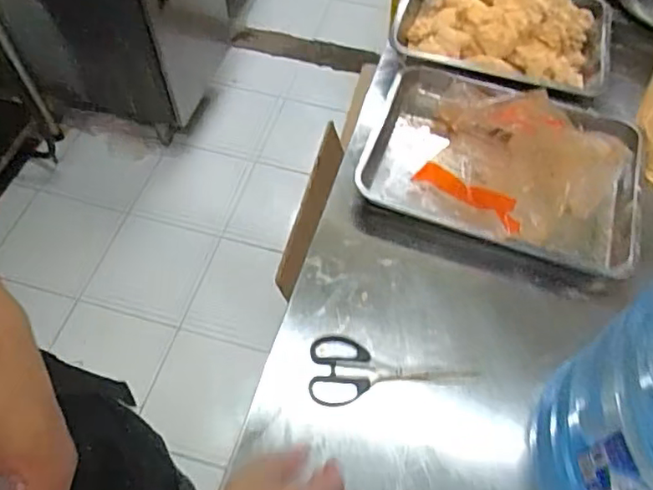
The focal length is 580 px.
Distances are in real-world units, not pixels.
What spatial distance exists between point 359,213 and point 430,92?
25.3 centimetres

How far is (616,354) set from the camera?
19.90 inches

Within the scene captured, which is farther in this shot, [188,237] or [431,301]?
[188,237]

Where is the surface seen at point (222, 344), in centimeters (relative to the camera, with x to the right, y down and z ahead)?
(-27.0, 26.0, 152.4)

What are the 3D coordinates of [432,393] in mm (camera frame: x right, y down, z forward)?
(124, 173, 674)

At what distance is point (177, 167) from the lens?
1.75 meters

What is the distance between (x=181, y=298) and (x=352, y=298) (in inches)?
37.57

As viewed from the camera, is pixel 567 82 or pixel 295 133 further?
pixel 295 133

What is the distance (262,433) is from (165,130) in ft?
4.21

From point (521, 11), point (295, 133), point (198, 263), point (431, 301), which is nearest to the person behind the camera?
point (431, 301)

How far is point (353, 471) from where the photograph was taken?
2.083ft

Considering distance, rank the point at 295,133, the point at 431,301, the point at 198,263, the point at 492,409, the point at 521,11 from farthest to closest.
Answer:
the point at 295,133, the point at 198,263, the point at 521,11, the point at 431,301, the point at 492,409

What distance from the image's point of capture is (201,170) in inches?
68.69

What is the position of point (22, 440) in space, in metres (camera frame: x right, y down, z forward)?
(-0.192, 0.123, 0.376)

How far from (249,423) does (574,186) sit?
0.53 m

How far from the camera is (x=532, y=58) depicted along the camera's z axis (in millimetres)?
909

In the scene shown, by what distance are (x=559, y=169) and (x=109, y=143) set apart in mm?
1400

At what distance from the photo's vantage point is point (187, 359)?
1.50m

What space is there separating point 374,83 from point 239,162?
87.4cm

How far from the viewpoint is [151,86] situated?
1.68m

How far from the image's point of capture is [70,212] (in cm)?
168.9

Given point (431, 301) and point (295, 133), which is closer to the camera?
point (431, 301)

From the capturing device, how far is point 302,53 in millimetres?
2069
